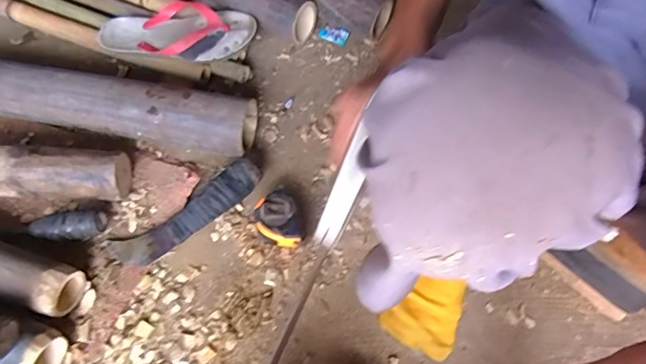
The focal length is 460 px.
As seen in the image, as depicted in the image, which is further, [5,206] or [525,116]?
[5,206]

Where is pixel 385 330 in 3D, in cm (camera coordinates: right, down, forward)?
(7.2, 17.1, 52.4)

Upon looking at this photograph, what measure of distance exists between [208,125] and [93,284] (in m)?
0.233

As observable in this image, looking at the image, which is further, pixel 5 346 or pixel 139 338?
pixel 139 338

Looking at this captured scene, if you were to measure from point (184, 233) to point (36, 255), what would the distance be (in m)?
0.161

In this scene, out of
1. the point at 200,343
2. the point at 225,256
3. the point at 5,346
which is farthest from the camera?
the point at 225,256

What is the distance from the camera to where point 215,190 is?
1.886ft

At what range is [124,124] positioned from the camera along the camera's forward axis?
1.964 ft

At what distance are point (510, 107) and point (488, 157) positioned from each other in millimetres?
19

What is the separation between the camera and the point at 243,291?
0.549 metres

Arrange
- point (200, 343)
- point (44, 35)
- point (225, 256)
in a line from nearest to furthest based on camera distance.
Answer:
point (200, 343) < point (225, 256) < point (44, 35)

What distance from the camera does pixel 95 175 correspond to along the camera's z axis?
0.551 m

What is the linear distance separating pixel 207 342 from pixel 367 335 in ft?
0.606

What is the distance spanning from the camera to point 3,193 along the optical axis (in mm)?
563

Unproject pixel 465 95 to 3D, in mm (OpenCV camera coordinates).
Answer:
(51, -31, 163)

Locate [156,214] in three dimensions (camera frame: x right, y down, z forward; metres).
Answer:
(-0.214, 0.042, 0.585)

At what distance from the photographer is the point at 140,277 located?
0.551 meters

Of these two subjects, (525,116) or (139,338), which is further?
(139,338)

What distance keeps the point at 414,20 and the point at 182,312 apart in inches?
16.01

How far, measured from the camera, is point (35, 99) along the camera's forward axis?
0.601 metres

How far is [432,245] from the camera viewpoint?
18.8 centimetres

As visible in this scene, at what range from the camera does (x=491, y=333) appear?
53.0 cm
